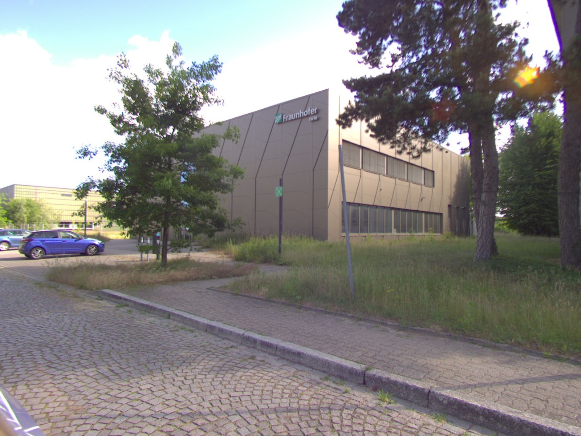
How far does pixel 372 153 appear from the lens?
89.1ft

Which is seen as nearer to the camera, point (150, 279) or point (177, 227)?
point (150, 279)

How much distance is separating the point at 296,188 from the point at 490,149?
1386 centimetres

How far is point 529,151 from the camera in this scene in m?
42.6

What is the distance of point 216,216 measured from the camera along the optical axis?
1223 cm

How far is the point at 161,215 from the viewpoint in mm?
12074

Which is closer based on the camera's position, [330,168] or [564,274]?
[564,274]

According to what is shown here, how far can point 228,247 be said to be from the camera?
19.9 metres

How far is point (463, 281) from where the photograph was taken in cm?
762

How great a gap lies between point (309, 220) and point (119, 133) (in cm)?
1471

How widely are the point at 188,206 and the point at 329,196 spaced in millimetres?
11512

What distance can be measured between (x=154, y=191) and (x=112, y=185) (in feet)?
4.23

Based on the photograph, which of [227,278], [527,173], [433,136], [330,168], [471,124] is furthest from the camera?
[527,173]

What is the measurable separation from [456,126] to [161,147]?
8.05 metres

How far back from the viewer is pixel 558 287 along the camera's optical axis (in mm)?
7716

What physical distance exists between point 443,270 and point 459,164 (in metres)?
36.7

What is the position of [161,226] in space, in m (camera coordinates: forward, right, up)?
(13.24, -4.72, -0.32)

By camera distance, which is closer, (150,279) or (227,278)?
(150,279)

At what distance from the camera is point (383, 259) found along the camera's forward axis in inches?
617

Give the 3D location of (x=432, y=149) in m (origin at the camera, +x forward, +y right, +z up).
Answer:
(9.70, 3.81, 1.79)

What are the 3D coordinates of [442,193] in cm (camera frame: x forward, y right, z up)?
(3772, 1578, 251)

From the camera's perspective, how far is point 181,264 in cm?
1236

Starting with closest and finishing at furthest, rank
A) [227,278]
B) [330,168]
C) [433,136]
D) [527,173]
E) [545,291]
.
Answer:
[545,291]
[433,136]
[227,278]
[330,168]
[527,173]
